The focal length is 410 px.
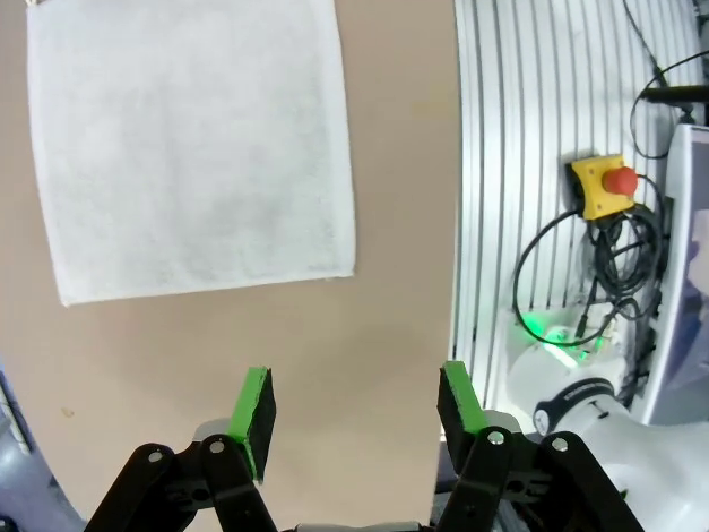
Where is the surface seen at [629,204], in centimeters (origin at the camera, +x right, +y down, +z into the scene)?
(38.1, -8.7, 47.7)

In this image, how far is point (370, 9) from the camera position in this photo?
0.33 metres

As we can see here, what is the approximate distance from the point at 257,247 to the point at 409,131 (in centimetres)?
18.0

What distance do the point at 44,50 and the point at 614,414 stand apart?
784 millimetres

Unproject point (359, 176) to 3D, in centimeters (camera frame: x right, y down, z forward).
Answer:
(0.4, -8.3, 37.4)

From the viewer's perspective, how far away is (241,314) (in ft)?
1.33

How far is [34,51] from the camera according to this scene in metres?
0.30

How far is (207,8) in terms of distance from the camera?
1.034ft

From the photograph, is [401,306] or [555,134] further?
[555,134]

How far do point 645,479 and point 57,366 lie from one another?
690 mm

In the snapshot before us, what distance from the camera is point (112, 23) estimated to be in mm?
307

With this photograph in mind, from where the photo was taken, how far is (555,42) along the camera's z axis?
46.7cm

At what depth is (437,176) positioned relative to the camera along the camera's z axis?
0.38m

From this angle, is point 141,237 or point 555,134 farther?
point 555,134

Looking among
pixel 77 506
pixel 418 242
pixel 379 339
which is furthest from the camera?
pixel 77 506

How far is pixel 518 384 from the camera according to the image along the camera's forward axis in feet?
1.88

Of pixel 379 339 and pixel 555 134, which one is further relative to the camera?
pixel 555 134

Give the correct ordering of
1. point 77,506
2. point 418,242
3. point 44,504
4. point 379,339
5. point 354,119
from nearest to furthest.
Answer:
point 354,119 < point 418,242 < point 379,339 < point 77,506 < point 44,504

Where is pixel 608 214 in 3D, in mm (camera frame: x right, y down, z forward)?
(361, -74, 503)

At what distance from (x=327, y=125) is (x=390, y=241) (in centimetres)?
12.6

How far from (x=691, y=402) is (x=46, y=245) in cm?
111.6

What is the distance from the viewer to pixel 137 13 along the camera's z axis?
308 millimetres

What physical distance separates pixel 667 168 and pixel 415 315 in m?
0.49
